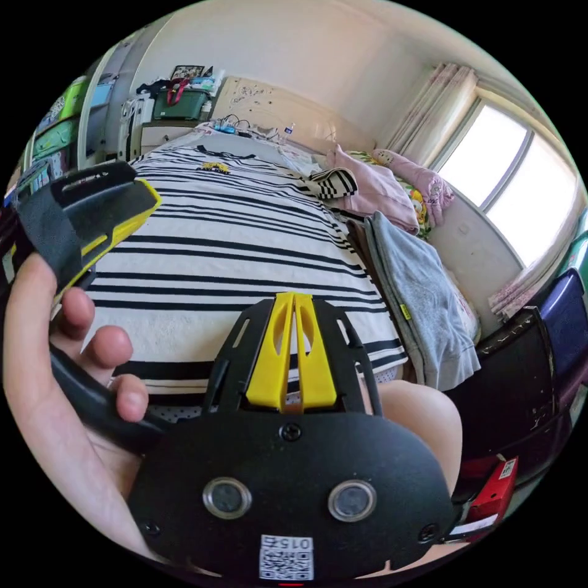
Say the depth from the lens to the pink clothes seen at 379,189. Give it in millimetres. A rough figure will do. 538 mm.
